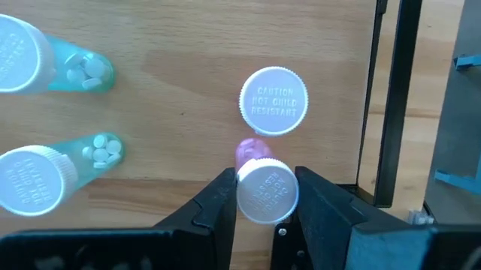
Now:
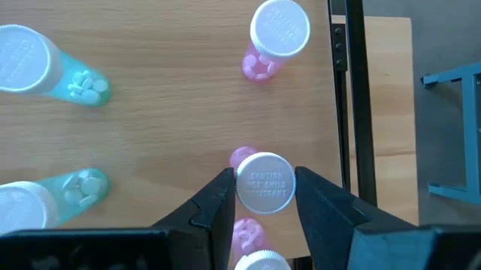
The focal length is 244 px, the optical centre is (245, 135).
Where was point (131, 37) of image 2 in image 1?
out of view
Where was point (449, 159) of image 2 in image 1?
[465, 148]
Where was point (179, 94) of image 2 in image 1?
out of view
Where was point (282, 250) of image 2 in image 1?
hidden
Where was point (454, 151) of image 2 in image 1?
[472, 141]
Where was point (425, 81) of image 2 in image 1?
[459, 62]
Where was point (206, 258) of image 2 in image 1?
on the gripper
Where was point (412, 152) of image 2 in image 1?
[439, 118]
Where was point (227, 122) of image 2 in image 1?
[249, 24]
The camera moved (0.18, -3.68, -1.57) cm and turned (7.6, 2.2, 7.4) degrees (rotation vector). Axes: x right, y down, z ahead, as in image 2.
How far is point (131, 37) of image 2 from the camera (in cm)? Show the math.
In image 1: out of view, so can't triangulate
Depth ≈ 16.1 cm
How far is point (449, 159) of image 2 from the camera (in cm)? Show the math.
In image 1: (465, 148)
Lens distortion: small
With the camera's turn undone = (465, 148) rotated by (-7.6, -2.2, -7.4) degrees = (452, 152)
Parallax in y = 152 - 159 = -7 px, too small to triangulate
Depth ≈ 133.7 cm
